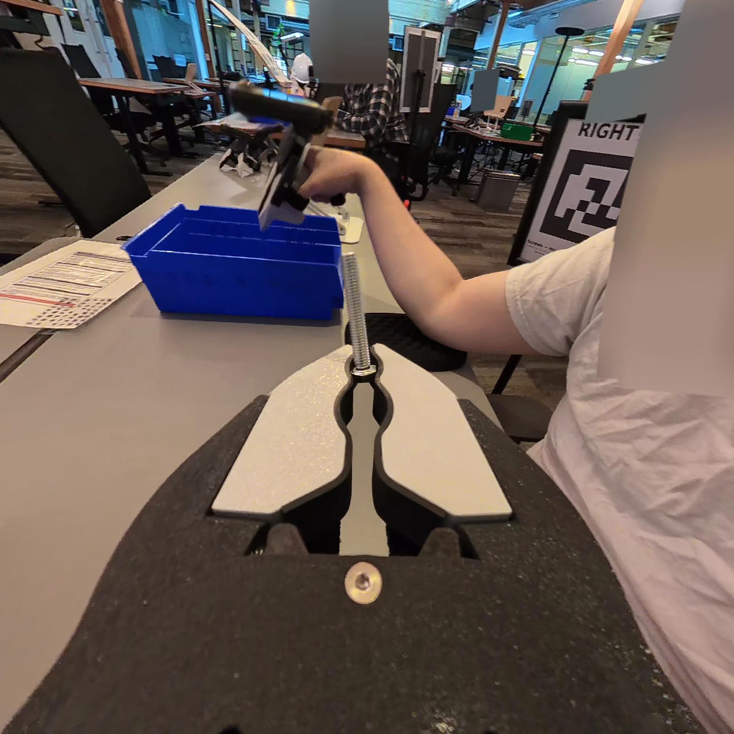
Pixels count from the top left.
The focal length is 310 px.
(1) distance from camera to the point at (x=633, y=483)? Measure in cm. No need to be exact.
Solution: About 26 centimeters.
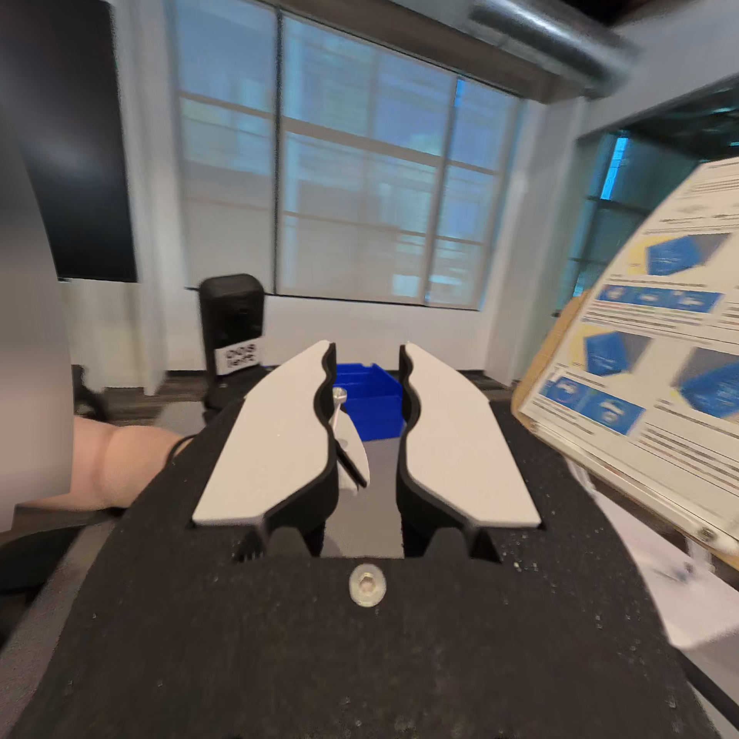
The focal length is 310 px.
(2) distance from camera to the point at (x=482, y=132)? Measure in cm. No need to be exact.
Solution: About 299 centimeters.
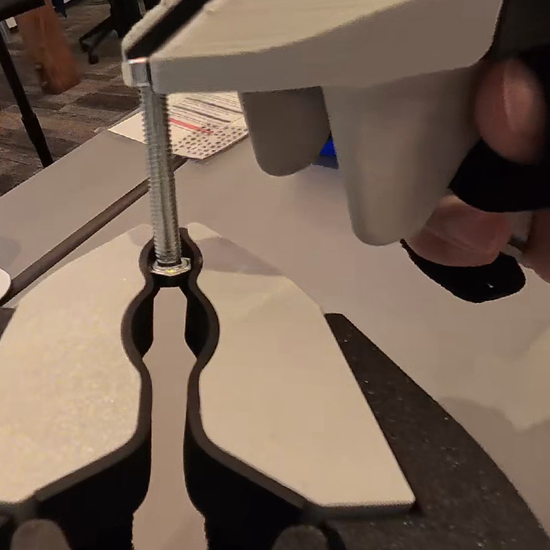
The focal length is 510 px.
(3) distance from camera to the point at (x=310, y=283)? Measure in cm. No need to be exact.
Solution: About 41 centimeters.
